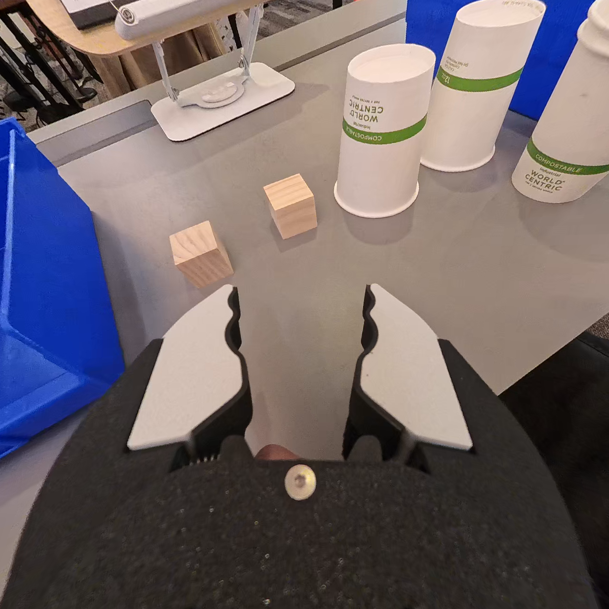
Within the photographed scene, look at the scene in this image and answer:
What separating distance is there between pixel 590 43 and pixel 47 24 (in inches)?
18.18

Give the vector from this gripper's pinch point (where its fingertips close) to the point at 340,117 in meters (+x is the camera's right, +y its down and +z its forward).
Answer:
(0.053, -0.256, 0.219)

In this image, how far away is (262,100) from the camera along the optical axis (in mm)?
411

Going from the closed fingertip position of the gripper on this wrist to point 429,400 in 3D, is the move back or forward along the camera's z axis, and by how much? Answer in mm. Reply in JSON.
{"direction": "back", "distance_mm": 74}

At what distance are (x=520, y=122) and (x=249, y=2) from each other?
35.4 cm

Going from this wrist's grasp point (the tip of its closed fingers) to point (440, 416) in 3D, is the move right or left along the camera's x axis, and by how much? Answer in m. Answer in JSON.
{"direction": "right", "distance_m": 0.036}

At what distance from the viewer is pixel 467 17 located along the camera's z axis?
0.676ft

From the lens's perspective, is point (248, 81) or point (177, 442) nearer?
point (177, 442)

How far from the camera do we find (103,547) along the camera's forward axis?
0.041 m

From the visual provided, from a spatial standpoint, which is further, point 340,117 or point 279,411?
point 340,117

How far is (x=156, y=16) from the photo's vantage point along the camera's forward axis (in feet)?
0.875

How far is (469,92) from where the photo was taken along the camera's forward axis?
0.226m

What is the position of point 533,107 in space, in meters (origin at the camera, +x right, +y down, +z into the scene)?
(0.263, -0.227, 0.294)

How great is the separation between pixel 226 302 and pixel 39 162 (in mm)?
312

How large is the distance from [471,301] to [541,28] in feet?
0.955

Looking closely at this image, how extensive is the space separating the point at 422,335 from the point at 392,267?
15.1cm

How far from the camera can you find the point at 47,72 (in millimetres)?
1675

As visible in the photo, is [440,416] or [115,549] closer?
[115,549]

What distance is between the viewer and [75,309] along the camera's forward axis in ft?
0.614

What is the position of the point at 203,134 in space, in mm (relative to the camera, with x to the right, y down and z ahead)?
(-155, -261, 393)

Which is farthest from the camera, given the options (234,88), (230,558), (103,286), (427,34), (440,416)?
(234,88)

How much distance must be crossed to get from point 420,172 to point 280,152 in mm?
180

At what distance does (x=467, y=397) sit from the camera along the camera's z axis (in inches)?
2.74

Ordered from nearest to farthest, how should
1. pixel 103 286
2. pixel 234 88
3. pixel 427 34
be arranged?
pixel 103 286, pixel 427 34, pixel 234 88

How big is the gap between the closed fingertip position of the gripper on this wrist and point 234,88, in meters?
0.469

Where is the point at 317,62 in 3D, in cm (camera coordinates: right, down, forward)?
(2.4, -43.7, 46.1)

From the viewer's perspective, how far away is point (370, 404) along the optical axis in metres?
0.068
